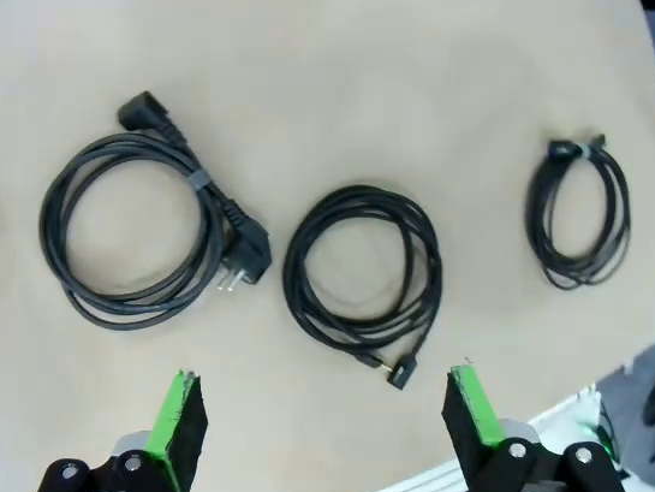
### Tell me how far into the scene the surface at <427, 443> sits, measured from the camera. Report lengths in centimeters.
It's about 42.2 cm away.

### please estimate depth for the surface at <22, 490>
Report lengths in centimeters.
I'd estimate 32.6 cm.

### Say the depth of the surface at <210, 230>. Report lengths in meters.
0.325 m or so.

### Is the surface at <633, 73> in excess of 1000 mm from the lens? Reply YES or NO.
NO.

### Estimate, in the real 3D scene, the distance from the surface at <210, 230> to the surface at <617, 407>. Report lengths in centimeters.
My estimate is 220.1 cm.

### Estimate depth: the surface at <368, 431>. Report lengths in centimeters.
Roughly 40.2 cm.

